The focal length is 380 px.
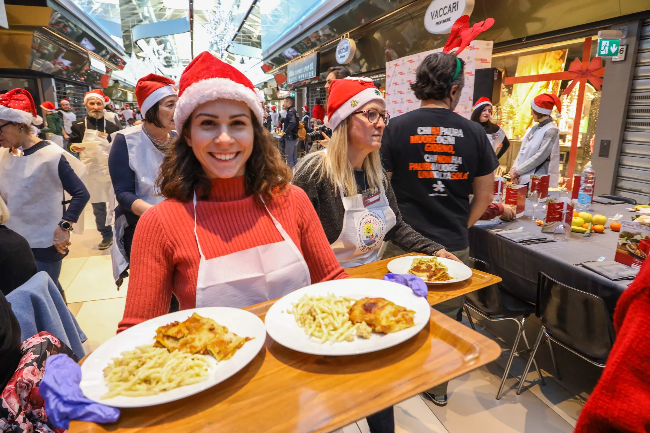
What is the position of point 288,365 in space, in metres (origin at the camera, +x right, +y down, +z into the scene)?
(-0.09, 0.36, 0.91)

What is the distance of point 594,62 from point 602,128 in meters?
0.91

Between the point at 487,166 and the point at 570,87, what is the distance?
4257 mm

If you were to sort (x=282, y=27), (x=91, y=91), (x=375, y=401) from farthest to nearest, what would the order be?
(x=282, y=27) → (x=91, y=91) → (x=375, y=401)

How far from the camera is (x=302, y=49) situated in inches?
552

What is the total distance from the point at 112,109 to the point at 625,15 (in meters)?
14.6

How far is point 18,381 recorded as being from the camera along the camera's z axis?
1.28 meters

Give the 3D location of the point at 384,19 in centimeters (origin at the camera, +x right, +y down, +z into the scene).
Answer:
(131, -437, 833)

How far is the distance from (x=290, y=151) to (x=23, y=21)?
288 inches

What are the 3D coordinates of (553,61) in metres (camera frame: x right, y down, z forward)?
(3.47, -2.36, 5.70)

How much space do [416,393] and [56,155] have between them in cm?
324

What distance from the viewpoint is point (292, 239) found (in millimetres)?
1506

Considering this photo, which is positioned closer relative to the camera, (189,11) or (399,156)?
(399,156)

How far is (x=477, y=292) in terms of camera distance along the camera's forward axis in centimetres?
273

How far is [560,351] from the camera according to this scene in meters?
3.22

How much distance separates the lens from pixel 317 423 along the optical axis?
2.35 feet

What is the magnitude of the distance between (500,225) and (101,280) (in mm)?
4526

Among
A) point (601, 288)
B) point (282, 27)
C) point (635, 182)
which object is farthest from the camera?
point (282, 27)

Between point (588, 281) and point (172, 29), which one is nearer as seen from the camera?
point (588, 281)

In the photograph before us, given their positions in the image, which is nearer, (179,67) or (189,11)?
(189,11)

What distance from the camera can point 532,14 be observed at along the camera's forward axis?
5227 millimetres

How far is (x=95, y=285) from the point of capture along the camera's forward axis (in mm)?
4488

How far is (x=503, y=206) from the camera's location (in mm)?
3328
